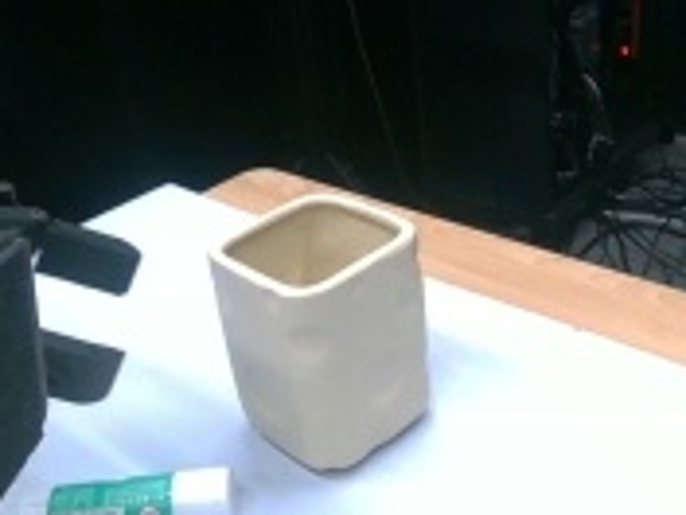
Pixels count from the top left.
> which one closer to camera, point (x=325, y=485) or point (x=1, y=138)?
point (x=325, y=485)
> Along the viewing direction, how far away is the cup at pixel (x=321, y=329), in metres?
0.371
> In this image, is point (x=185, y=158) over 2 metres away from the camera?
Nope.
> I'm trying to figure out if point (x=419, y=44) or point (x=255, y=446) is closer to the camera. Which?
point (x=255, y=446)
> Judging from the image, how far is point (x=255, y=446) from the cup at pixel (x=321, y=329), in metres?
0.104
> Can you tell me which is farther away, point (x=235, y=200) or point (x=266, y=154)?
point (x=266, y=154)
